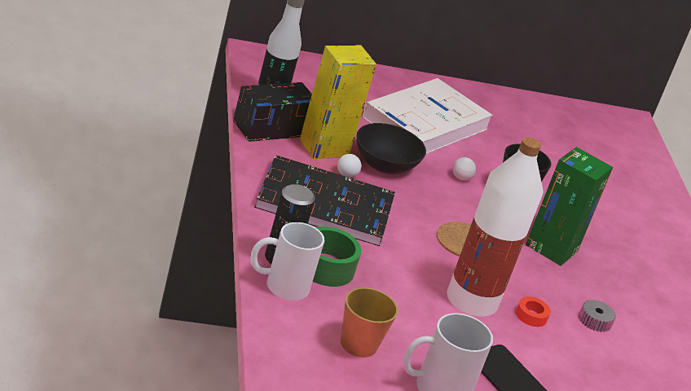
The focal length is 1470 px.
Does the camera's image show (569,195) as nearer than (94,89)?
Yes

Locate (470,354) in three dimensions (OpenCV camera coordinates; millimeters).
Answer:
(180, 229, 2115)

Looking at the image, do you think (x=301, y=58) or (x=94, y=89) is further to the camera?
(x=94, y=89)

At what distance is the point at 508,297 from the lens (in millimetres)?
2439

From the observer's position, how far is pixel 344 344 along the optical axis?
2219 millimetres

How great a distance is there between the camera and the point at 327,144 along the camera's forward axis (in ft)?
8.635

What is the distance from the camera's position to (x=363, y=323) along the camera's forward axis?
216.9cm

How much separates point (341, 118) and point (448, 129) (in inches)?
10.38

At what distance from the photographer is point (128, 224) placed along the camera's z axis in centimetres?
358.6

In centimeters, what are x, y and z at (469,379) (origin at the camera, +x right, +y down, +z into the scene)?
(18.1, 26.8, 214.7)

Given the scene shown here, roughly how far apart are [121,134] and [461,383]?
6.435 feet

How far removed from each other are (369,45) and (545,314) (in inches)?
31.82

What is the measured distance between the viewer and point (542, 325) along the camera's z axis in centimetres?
239.5

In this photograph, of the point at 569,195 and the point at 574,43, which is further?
the point at 574,43

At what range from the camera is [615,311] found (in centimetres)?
248.2

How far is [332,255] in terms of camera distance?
94.96 inches

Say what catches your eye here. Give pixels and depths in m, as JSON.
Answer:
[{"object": "box", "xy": [337, 101], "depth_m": 2.580}, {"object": "bowl", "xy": [389, 147], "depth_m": 2.716}]

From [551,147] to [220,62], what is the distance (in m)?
0.682
